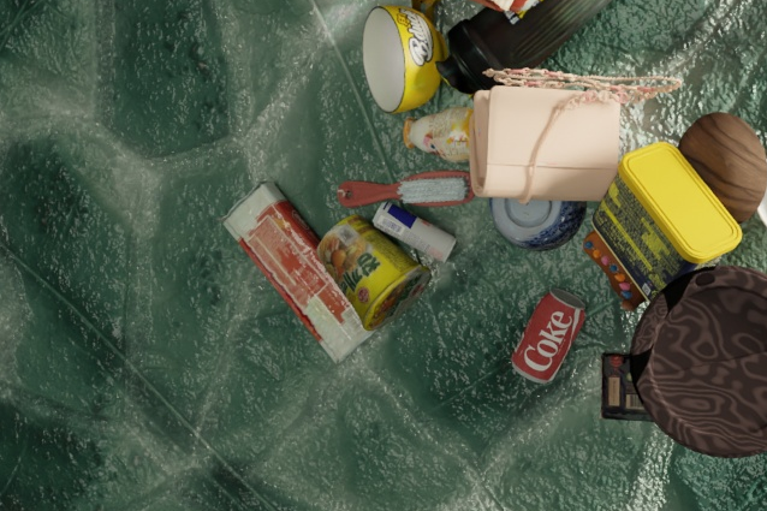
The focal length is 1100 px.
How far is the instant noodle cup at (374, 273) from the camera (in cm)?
125.2
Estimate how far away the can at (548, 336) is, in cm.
121.8
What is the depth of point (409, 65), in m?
1.18
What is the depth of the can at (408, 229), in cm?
124.9
